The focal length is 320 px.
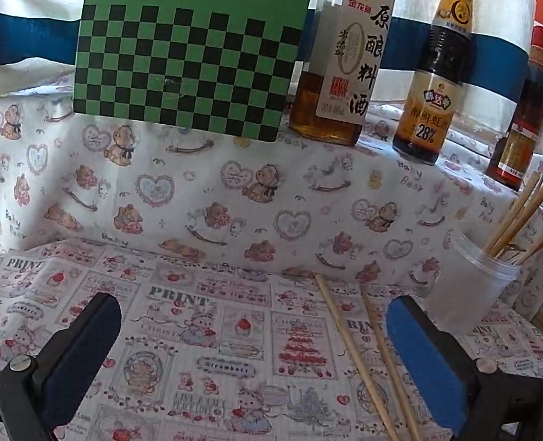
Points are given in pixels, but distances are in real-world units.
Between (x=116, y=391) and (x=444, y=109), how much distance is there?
400 mm

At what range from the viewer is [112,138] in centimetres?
24.9

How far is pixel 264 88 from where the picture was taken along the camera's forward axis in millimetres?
223

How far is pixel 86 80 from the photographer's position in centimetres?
20.2

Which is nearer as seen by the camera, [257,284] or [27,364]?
[27,364]

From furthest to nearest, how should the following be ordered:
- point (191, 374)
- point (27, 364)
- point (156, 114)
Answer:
point (156, 114)
point (191, 374)
point (27, 364)

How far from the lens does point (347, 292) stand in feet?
1.112

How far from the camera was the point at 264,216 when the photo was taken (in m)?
0.297

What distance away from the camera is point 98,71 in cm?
20.0

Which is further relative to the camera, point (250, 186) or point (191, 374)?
point (250, 186)

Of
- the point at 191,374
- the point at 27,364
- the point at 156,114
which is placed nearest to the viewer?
the point at 27,364

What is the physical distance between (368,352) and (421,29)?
352 mm

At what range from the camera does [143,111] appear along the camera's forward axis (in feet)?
0.733

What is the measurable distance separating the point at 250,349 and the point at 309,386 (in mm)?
56

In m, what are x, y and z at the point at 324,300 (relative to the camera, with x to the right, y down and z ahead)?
(0.056, 0.083, 0.320)

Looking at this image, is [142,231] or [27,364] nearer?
[27,364]

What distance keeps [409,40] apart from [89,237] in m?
0.419

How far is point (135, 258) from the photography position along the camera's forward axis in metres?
0.300

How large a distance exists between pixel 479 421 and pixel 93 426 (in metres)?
0.199

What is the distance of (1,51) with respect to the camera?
0.671 ft

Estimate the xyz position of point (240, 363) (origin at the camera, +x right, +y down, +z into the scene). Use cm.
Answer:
(-2.3, 11.1, 22.5)

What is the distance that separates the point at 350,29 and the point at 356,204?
167 mm

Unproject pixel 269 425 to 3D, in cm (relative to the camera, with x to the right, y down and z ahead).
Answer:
(0.1, 13.9, 18.2)
